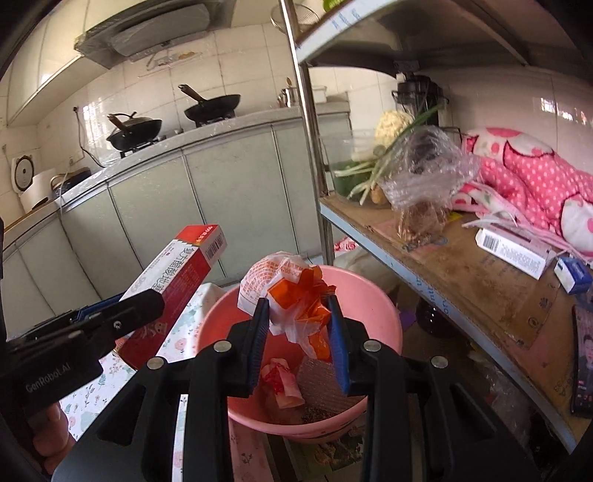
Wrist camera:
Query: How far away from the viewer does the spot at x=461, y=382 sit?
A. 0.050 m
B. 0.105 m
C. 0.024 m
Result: A
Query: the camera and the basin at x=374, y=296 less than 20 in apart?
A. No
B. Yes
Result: B
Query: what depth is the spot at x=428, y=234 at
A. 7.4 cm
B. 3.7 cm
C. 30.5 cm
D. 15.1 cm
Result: C
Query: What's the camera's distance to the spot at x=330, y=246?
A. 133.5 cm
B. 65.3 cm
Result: B
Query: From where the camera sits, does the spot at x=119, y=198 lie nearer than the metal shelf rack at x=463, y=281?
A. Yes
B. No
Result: B
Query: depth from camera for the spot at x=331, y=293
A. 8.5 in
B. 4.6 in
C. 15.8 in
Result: B
